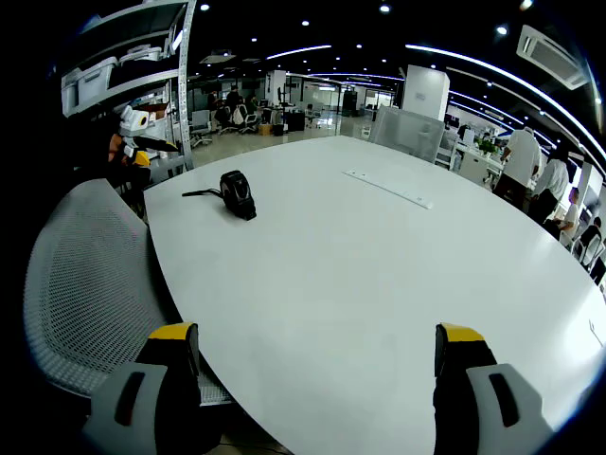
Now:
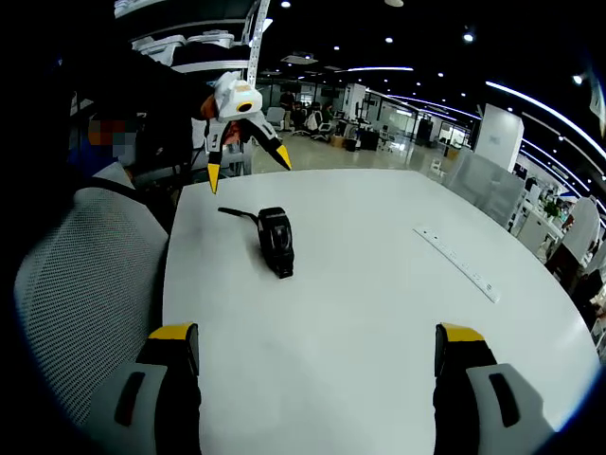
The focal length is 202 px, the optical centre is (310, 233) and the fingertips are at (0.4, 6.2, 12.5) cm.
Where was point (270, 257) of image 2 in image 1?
[235, 207]
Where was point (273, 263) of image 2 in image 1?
[239, 211]
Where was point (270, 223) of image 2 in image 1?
[231, 180]
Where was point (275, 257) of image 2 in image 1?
[240, 204]
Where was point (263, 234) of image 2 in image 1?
[228, 191]
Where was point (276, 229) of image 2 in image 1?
[237, 182]
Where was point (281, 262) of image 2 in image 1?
[246, 207]
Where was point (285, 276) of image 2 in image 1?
[251, 218]
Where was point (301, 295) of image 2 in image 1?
[266, 232]
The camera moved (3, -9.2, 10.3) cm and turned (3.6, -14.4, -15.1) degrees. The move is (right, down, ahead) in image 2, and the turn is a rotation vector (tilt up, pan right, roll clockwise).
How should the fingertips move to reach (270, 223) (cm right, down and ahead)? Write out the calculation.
Match in image 1: (231, 180)
Lens distortion: too large to triangulate
Depth ≈ 30.5 cm
Right of the camera = (x - centre x) × depth / focal length = (270 - 310) × 30.5 / 202 = -6.0 cm
Down from the camera = (y - centre y) × depth / focal length = (223 - 233) × 30.5 / 202 = -1.5 cm
Offset = (right, down, depth) - fingertips = (-6.0, -1.5, 30.5) - (0.4, 6.2, 12.5) = (-6.4, -7.7, 18.0) cm
Would closing now pinch that exact spot? no
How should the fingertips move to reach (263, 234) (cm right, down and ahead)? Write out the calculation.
Match in image 1: (228, 191)
Lens distortion: too large to triangulate
Depth ≈ 32.6 cm
Right of the camera = (x - centre x) × depth / focal length = (263 - 310) × 32.6 / 202 = -7.6 cm
Down from the camera = (y - centre y) × depth / focal length = (234 - 233) × 32.6 / 202 = 0.2 cm
Offset = (right, down, depth) - fingertips = (-7.6, 0.2, 32.6) - (0.4, 6.2, 12.5) = (-8.0, -6.0, 20.1) cm
Would closing now pinch that exact spot? no
